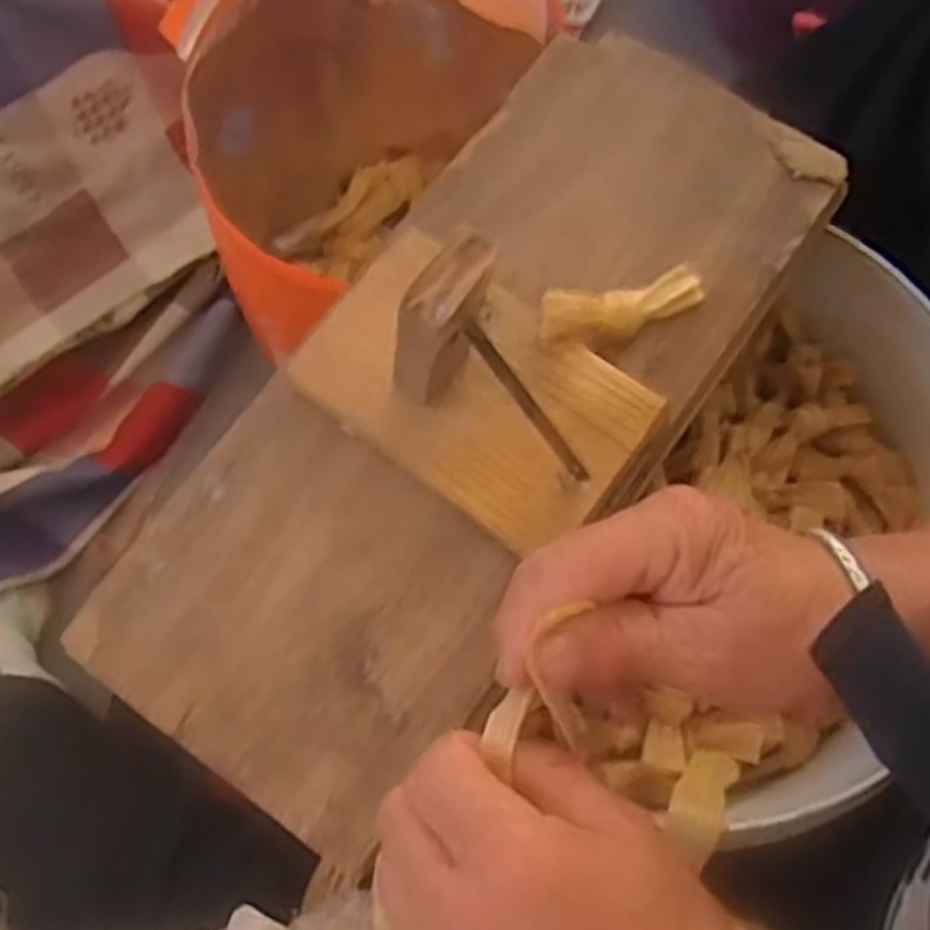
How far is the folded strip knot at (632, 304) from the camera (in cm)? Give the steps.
Edges: (540, 324), (704, 292)
Actual size ≈ 7.3 cm
Apparent size = sqrt((704 - 540)^2 + (324 - 292)^2) = 167 px
Focal length ≈ 990 px
Distance = focal length * actual size / apparent size = 990 * 7.3 / 167 = 43.3 cm
